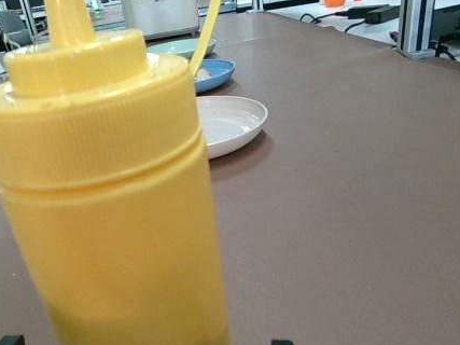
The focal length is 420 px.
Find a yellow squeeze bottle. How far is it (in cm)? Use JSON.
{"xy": [92, 138], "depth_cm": 9.3}
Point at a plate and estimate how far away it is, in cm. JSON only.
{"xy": [233, 120], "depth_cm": 54.2}
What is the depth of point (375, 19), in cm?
111.9
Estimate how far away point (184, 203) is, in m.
0.110
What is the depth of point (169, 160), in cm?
10.3
